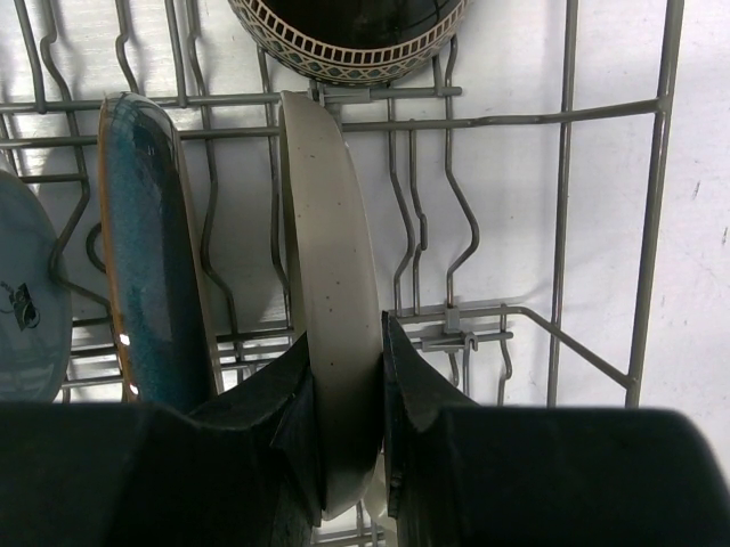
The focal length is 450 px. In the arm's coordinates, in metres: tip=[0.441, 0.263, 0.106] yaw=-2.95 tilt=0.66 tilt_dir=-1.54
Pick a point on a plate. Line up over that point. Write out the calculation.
Plate: pixel (331, 264)
Going straight down, the gripper lands at: (358, 326)
Offset right in the picture ≈ -0.009 m
Offset up in the picture ≈ 0.028 m
Picture right, in the arm's axes = (cos(yaw), sin(yaw)) = (cos(-2.95), sin(-2.95)) = (-0.982, -0.190)
Picture up, in the arm's axes = (-sin(yaw), cos(yaw)) = (0.190, -0.982)
Move = offset right · picture right + offset up · picture up = -0.009 · (-0.982, -0.190) + 0.028 · (0.190, -0.982) = (0.014, -0.026) m
Goal = tip + move = (0.441, 0.263) + (0.014, -0.026) = (0.455, 0.237) m
Distance to move = √(0.014² + (-0.026)²) = 0.030 m
Already lined up (within 0.02 m)? 0.030 ≥ 0.02, so no
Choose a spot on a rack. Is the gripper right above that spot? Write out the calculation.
Rack: pixel (242, 358)
Going straight down, the gripper lands at: (358, 326)
Offset right in the picture ≈ -0.055 m
Offset up in the picture ≈ -0.046 m
Picture right, in the arm's axes = (cos(yaw), sin(yaw)) = (cos(-2.95), sin(-2.95)) = (-0.982, -0.190)
Picture up, in the arm's axes = (-sin(yaw), cos(yaw)) = (0.190, -0.982)
Move = offset right · picture right + offset up · picture up = -0.055 · (-0.982, -0.190) + (-0.046) · (0.190, -0.982) = (0.045, 0.056) m
Goal = tip + move = (0.441, 0.263) + (0.045, 0.056) = (0.486, 0.319) m
Distance to move = √(0.045² + 0.056²) = 0.072 m
Lined up (within 0.02 m)? 0.072 ≥ 0.02, so no
